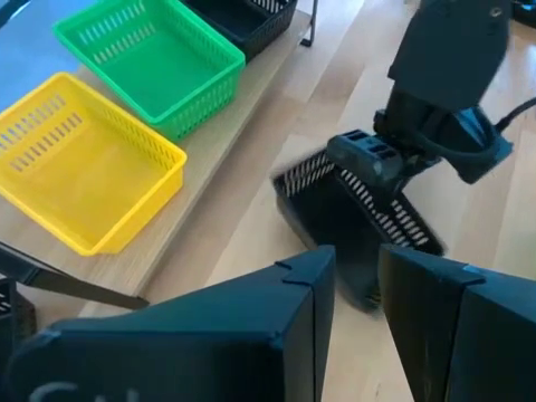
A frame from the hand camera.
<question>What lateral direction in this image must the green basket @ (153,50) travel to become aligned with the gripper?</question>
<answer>Right.</answer>
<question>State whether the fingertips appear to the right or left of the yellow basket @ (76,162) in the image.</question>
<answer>Right.</answer>
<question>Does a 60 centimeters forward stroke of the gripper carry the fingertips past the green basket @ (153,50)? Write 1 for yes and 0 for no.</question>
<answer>1</answer>
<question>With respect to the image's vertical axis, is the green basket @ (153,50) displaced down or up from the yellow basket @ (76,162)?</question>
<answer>Up.</answer>
